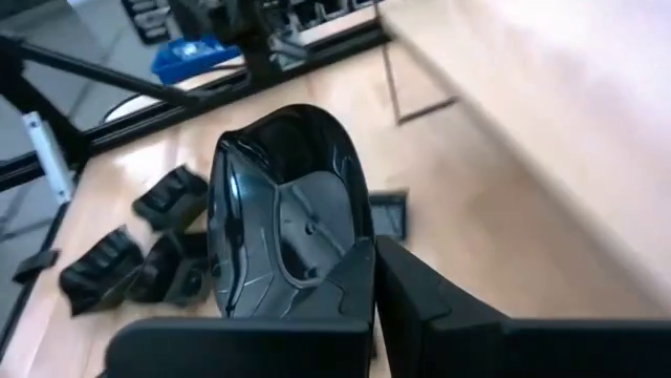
Identify whichever of the spot at [543, 95] and the spot at [522, 196] lies farther from the camera.
the spot at [522, 196]

Camera distance of the spot at [139, 142]? Say it as you would aloud.
sixty-seven centimetres

Tell me how far into the scene the spot at [463, 48] sits, measured from the camera. Say it as you would aloud.
twenty-nine centimetres

What's the camera's distance to the spot at [81, 342]? Say it as you would aloud.
thirty-nine centimetres

Depth to the spot at [467, 35], please. Say it as you would aloud.
thirty-one centimetres

Tell me the distance between the spot at [139, 142] and the spot at [467, 35]. Say it as you would aloud.
sixty-two centimetres

What's the depth of the spot at [71, 300] in this frame? Say it as you would aloud.
thirty-nine centimetres

